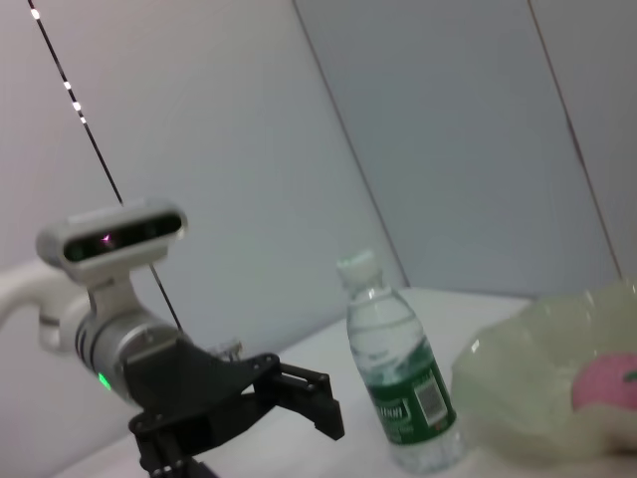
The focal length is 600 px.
**Question:** Cutting the print down the middle and keeping only the right piece, would you still have most of the fruit plate at column 516, row 372?
**Answer:** yes

**Question:** To push the fruit plate at column 516, row 372 off the farther of the photo's left and right edges, which side of it do I poke, right or left?
**Answer:** right

